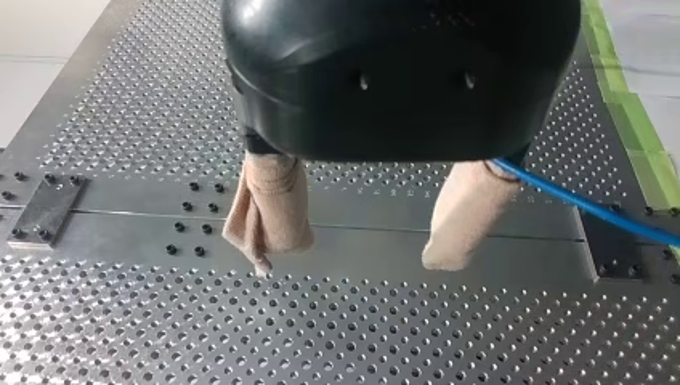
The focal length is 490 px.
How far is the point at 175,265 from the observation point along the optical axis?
1.681 ft

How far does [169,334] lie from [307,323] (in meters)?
0.131

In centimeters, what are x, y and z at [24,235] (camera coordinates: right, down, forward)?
(-34.7, 2.9, 52.8)

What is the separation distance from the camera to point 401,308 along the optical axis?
48.2 cm

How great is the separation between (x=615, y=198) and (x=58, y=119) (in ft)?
2.337

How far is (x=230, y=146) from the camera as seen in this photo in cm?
62.4

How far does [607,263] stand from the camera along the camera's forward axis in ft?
1.676

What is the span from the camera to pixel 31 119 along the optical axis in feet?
2.148

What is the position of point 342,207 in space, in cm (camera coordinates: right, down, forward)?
(-0.4, 0.0, 56.2)

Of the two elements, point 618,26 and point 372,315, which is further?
point 618,26

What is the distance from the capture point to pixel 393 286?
0.498 m

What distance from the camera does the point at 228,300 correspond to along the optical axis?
48.7 cm

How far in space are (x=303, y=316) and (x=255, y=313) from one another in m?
0.047

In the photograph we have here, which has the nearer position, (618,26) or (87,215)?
(87,215)

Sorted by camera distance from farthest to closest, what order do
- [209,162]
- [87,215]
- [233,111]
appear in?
[233,111]
[209,162]
[87,215]

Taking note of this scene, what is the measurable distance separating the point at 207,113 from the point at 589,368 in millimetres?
540

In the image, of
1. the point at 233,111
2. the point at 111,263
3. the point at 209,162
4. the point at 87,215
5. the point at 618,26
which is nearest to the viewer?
the point at 111,263

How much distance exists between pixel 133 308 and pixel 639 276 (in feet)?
1.678

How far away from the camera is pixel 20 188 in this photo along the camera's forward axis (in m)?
0.577

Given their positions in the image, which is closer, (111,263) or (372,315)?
(372,315)

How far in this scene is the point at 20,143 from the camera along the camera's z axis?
626 mm

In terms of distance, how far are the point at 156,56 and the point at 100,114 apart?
0.461 feet

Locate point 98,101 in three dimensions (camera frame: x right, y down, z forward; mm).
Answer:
(-342, -147, 678)
